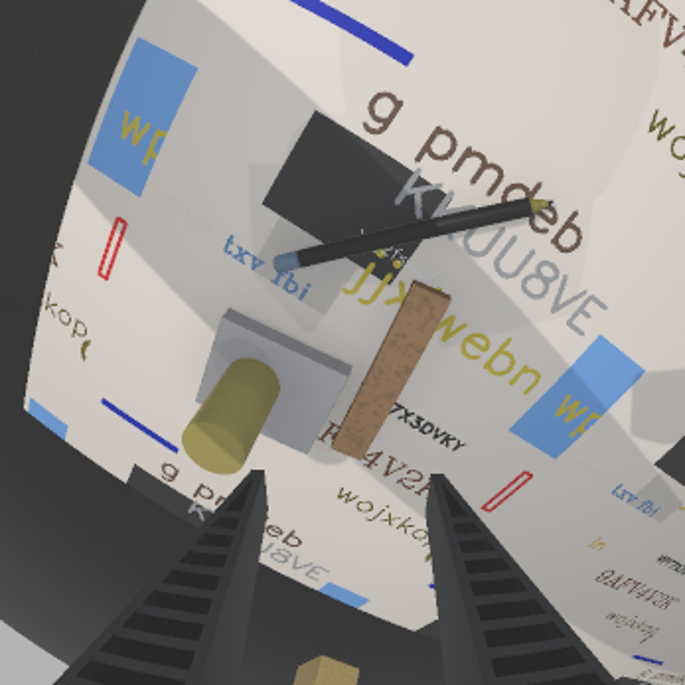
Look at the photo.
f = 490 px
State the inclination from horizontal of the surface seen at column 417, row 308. 1 deg
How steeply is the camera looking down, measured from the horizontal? 60 deg
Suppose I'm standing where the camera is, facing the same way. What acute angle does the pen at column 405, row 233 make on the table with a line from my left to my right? 17 deg
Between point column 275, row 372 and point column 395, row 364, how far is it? 0.05 m
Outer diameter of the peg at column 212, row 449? 0.03 m
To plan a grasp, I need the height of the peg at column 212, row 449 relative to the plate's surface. 0.05 m
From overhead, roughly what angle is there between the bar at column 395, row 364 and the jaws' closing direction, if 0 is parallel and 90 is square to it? 69 deg
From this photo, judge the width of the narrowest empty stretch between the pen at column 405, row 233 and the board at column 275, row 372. 0.03 m
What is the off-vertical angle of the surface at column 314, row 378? 90 deg
